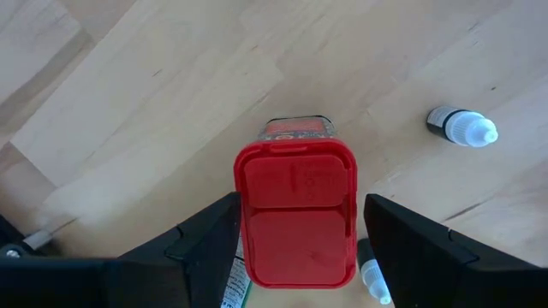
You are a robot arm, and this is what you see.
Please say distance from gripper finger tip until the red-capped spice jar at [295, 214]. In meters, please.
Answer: 0.005 m
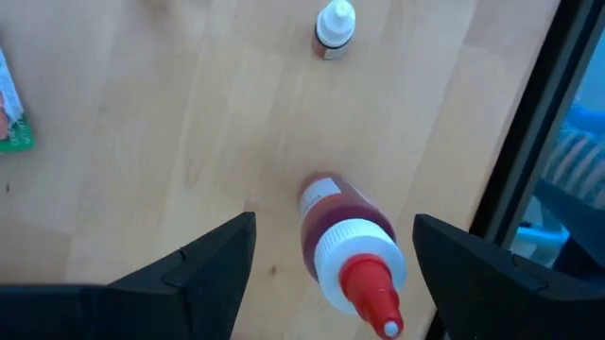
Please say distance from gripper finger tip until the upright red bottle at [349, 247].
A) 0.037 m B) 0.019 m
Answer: B
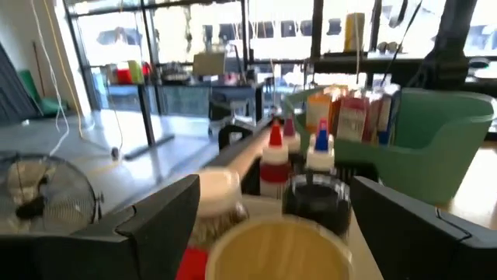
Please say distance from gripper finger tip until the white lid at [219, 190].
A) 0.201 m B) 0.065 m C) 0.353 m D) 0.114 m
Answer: B
